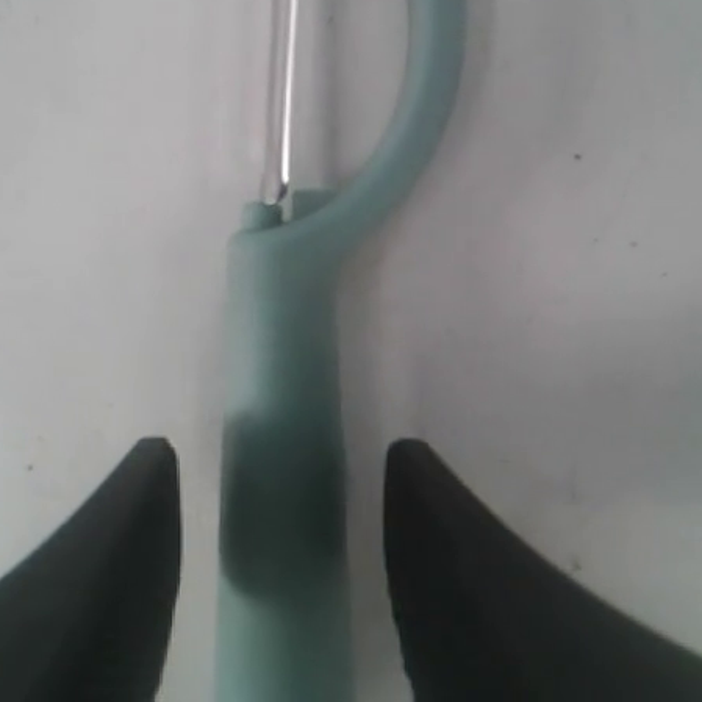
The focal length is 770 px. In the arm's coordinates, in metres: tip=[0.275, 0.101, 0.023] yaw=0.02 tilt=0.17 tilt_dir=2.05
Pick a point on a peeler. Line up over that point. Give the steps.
Peeler: pixel (283, 310)
Where the gripper would land: (273, 498)
Offset right in the image ≈ 0.001 m
Offset up in the image ≈ 0.029 m
Image right, in the arm's axes = (cos(yaw), sin(yaw)) = (cos(0.02), sin(0.02)) = (1.000, 0.020)
Image up, in the arm's axes = (-sin(yaw), cos(yaw)) = (-0.020, 1.000)
Move = offset right × image right + offset up × image up = 0.001 × (1.000, 0.020) + 0.029 × (-0.020, 1.000) = (0.000, 0.029) m
Target = tip + move = (0.275, 0.101) + (0.000, 0.029) = (0.275, 0.130) m
Length of the move = √(0.000² + 0.029²) = 0.029 m
Lined up to begin with (within 0.02 m)? 0.029 ≥ 0.02, so no
